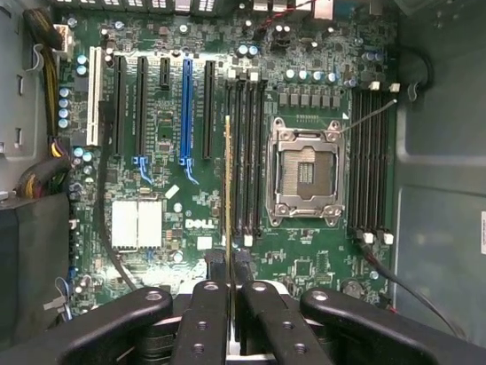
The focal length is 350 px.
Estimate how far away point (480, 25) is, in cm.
25.1
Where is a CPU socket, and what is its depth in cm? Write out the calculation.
Pixel: (304, 158)
Endpoints: (304, 216), (306, 129)
Apparent span = sqrt((306 - 304)**2 + (216 - 129)**2) = 87 px
Actual span ~ 8.3 cm
Distance from the camera = focal length * actual span / apparent span = 350 * 8.3 / 87 = 33.4 cm
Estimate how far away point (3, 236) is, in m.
0.193
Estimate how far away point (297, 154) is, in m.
0.332
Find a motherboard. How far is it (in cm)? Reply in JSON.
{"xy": [286, 83], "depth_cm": 33.2}
